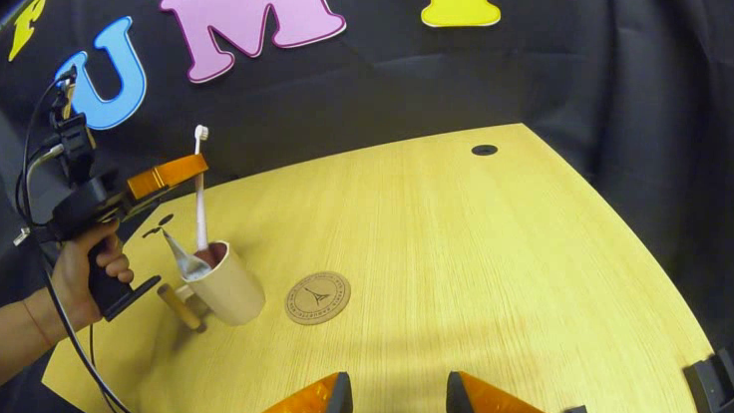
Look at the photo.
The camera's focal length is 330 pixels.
1. Given the surface at [413, 218] and the surface at [482, 128], return the one closer to the camera. Use a full sentence.
Of the surface at [413, 218] and the surface at [482, 128], the lower depth value goes to the surface at [413, 218].
2. Compared with the surface at [343, 243], is the surface at [583, 288] farther from the camera? Reply YES or NO.
NO.
3. Tell me which of the surface at [489, 371] and the surface at [516, 77] sits nearer to the lens. Use a full sentence.
The nearer to the camera, of the surface at [489, 371] and the surface at [516, 77], is the surface at [489, 371].
4. From the surface at [516, 77], how far is the surface at [583, 288], in metres? Use a full sentence.
The distance from the surface at [516, 77] to the surface at [583, 288] is 0.585 m.
5. i need the depth for the surface at [566, 47]
Measure in metres. Use a full sentence.
The surface at [566, 47] has a depth from the camera of 0.555 m.
